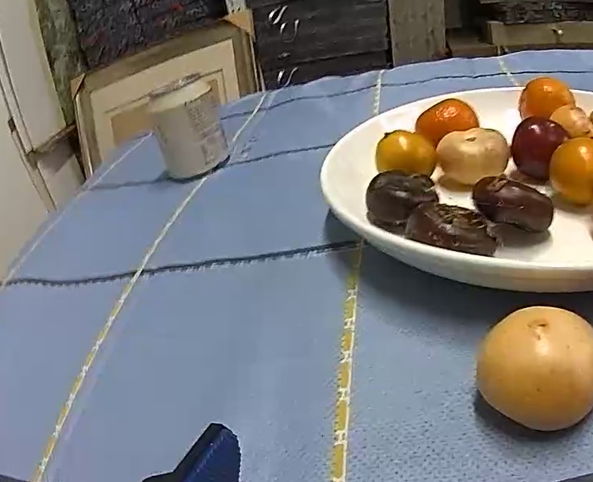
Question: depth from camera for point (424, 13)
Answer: 1.2 m

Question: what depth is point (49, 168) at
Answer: 1.4 m

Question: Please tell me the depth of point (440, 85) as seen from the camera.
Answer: 0.5 m

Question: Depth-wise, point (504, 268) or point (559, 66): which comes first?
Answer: point (504, 268)

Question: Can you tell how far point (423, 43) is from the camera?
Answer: 1.3 m

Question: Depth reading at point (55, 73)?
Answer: 1.4 m

